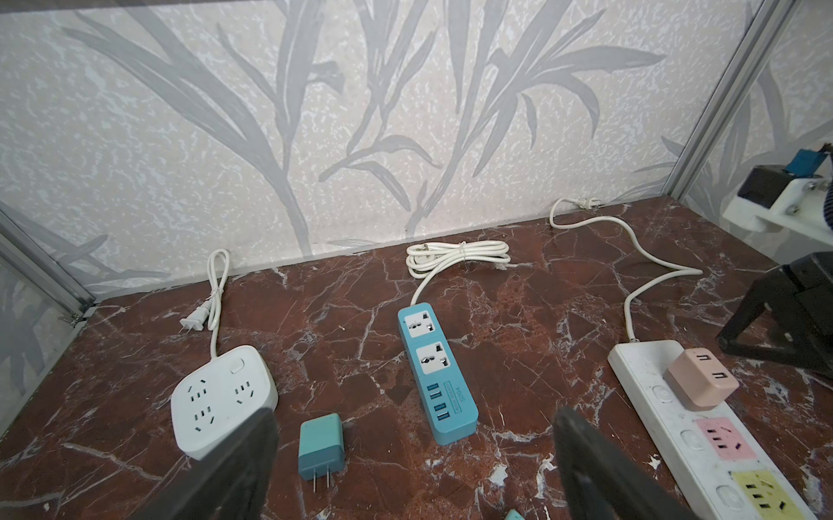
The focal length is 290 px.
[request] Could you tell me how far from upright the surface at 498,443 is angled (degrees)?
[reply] 90
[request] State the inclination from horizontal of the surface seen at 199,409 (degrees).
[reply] 0
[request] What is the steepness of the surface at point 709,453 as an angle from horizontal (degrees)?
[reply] 2
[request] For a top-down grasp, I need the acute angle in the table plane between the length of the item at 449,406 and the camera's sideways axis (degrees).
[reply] 72
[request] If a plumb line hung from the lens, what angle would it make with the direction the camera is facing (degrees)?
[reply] 48
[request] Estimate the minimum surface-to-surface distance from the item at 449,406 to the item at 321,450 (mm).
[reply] 88
